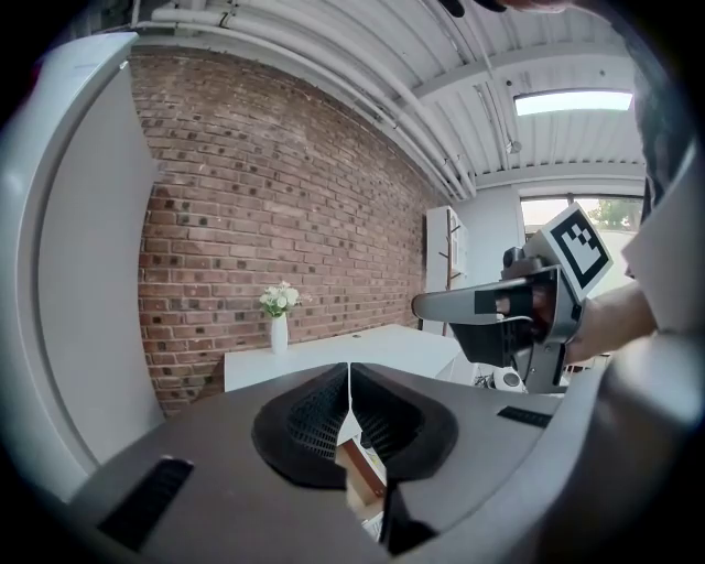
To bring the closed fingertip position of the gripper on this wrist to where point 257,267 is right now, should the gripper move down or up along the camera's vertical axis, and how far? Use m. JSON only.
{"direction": "up", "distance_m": 0.136}

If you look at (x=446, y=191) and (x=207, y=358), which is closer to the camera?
(x=207, y=358)

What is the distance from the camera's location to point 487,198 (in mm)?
2072

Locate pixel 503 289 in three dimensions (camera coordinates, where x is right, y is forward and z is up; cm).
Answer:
(12.5, 10.7, -0.3)

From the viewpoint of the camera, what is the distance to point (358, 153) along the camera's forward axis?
1064mm

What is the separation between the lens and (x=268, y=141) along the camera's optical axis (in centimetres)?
66.0

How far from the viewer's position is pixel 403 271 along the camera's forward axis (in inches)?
58.88

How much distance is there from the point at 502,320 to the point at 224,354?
0.90 meters

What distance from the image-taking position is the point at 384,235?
4.225 feet

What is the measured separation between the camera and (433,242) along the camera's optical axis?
1.61 meters

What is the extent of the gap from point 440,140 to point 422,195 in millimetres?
636

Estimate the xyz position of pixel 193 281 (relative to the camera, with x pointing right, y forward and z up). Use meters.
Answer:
(-0.632, 0.531, 0.015)

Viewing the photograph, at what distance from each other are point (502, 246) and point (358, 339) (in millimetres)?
2623

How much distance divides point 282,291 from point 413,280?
52.95 inches

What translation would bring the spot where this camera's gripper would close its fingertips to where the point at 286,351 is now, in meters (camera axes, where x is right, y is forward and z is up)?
(-0.304, 0.624, -0.263)

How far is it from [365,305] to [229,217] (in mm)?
958

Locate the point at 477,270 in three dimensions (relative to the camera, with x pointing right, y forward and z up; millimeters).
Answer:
(1988, 2230, 231)

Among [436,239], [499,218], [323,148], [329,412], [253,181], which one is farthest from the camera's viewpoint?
[499,218]

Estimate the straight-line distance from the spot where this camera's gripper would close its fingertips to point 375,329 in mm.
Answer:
1134

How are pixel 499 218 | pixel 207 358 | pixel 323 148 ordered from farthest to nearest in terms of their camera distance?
pixel 499 218, pixel 323 148, pixel 207 358

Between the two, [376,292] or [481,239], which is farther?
[481,239]

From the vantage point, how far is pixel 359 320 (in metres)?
1.15

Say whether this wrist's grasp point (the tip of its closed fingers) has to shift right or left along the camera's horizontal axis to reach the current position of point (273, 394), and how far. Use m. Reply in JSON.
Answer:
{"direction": "left", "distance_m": 0.044}

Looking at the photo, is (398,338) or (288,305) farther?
(398,338)

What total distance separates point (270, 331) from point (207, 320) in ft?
0.95

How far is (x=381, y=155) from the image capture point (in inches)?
48.88

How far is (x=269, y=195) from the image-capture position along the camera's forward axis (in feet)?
2.33
